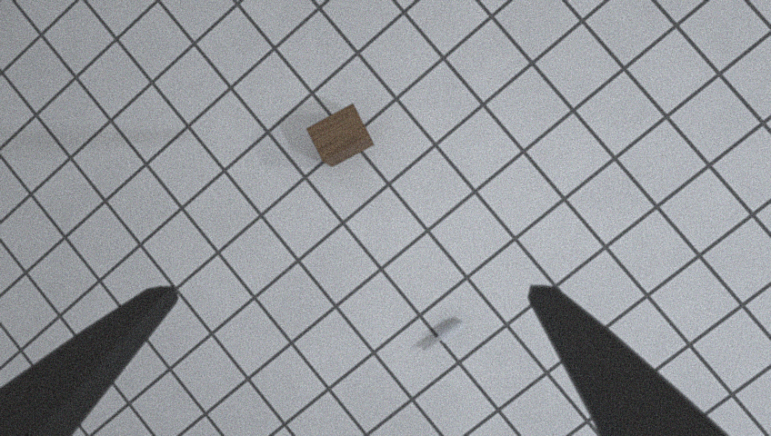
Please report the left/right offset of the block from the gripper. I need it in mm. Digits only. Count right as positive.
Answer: -25
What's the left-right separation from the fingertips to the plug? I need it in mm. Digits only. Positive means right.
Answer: 59
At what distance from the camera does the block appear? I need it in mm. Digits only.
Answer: 250
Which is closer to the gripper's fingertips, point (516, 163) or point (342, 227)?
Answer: point (342, 227)
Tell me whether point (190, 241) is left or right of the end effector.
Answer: left
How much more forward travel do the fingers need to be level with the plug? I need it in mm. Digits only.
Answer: 123
